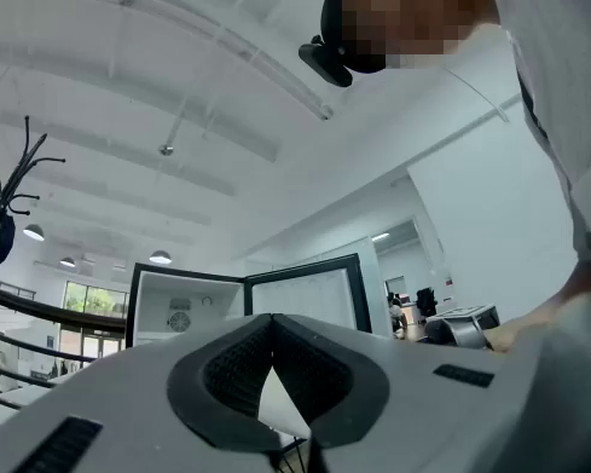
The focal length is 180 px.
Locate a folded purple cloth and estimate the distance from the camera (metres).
I don't see the folded purple cloth anywhere in the frame.
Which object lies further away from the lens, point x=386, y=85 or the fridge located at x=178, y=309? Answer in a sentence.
Comparing how far point x=386, y=85 and the fridge located at x=178, y=309 are from the camera, the farther is point x=386, y=85.
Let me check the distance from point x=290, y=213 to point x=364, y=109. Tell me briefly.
From point x=290, y=213 to point x=364, y=109 it is 2.33m.
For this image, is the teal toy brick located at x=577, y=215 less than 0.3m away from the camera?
I can't tell, because I don't see any teal toy brick.
